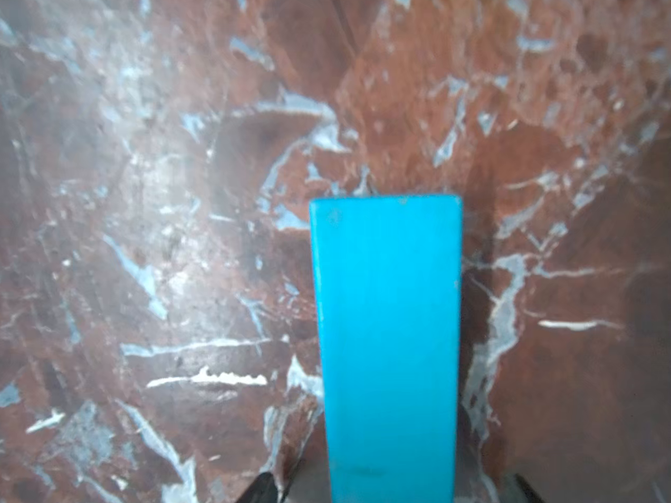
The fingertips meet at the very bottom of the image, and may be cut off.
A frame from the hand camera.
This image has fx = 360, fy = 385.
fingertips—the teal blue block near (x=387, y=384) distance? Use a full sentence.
The distance separating the teal blue block near (x=387, y=384) from the fingertips is 3.7 cm.
